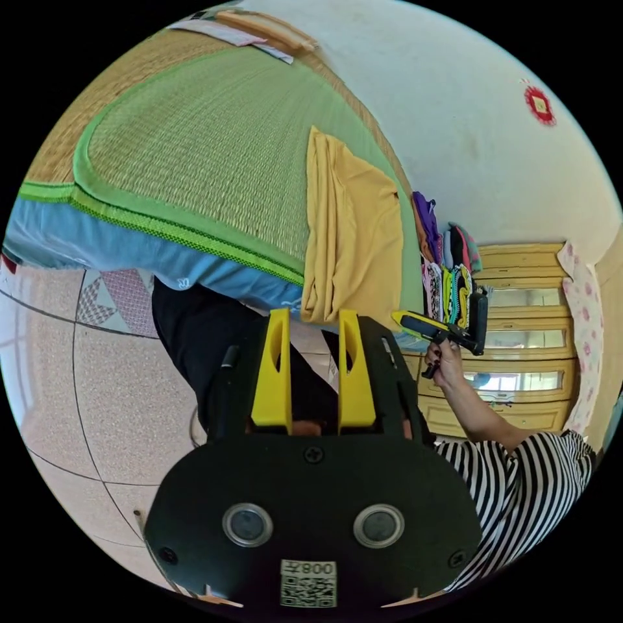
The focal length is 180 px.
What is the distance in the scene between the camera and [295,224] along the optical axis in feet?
0.821

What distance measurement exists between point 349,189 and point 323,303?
270mm

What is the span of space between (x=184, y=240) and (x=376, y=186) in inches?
20.59

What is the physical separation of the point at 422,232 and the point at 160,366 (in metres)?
1.657

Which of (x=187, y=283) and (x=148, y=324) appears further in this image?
(x=148, y=324)

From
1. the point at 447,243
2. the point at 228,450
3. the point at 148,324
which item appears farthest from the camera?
the point at 447,243

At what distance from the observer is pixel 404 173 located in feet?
3.287

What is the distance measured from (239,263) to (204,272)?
49 mm

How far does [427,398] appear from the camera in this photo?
1.880 meters

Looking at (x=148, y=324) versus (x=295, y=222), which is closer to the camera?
(x=295, y=222)

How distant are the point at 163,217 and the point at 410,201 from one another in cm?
137.9

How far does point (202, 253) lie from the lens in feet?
0.548

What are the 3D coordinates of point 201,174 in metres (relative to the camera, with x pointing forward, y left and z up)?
(0.142, 0.124, 0.158)

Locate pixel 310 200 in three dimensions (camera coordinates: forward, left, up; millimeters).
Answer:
(263, 5, 191)

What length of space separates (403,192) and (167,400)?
1.699 meters

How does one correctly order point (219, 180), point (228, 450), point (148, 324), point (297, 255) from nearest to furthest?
point (228, 450) → point (219, 180) → point (297, 255) → point (148, 324)

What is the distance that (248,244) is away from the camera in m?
0.190

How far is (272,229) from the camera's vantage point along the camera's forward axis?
0.217m

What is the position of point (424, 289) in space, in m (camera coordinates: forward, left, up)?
(1.095, -0.746, 0.187)

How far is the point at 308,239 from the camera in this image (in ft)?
0.881

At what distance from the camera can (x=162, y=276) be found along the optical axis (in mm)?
179

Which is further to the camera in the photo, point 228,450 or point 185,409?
point 185,409

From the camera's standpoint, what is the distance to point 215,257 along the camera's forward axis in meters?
0.176
